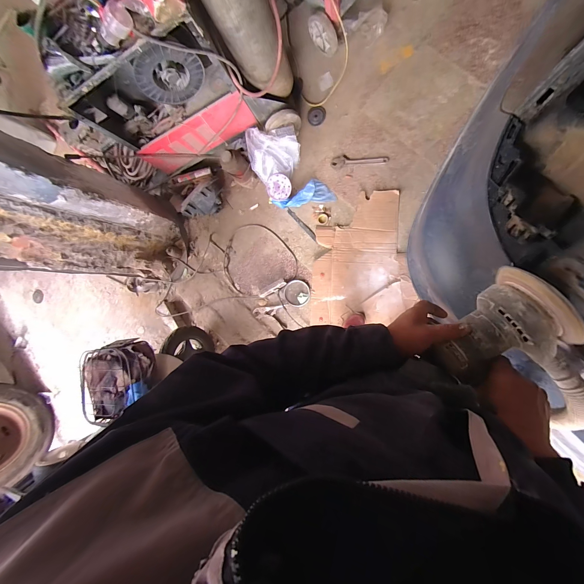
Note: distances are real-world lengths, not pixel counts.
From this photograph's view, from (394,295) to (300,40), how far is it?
1.456 m

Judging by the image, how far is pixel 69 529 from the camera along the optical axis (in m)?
0.149

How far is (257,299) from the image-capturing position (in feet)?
5.101

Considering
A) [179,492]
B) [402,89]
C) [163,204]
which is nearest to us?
[179,492]

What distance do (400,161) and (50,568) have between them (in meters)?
1.568

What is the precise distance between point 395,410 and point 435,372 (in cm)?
10.5

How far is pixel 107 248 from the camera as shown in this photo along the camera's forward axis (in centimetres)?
129.6

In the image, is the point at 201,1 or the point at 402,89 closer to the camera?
the point at 201,1

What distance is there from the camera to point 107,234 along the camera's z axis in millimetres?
1242

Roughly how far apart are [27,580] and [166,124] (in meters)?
1.541

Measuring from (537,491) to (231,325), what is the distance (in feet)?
4.916

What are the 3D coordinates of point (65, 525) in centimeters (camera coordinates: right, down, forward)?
(-13.0, 13.4, 15.0)

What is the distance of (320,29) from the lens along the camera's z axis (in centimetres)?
127.4

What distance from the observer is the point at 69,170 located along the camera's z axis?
1040mm

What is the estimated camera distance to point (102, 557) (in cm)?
13.8

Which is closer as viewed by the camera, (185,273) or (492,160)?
(492,160)

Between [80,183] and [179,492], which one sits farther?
[80,183]

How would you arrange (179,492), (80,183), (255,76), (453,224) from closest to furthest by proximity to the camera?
(179,492)
(453,224)
(80,183)
(255,76)

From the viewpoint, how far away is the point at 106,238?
126.3 cm

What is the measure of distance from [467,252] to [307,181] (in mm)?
1132

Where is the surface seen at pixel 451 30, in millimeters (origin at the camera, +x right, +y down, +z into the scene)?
(741, -1213, 1211)

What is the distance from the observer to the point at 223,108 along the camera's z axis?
1.183 metres

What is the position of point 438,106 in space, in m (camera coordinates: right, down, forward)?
(0.710, -0.896, 1.258)
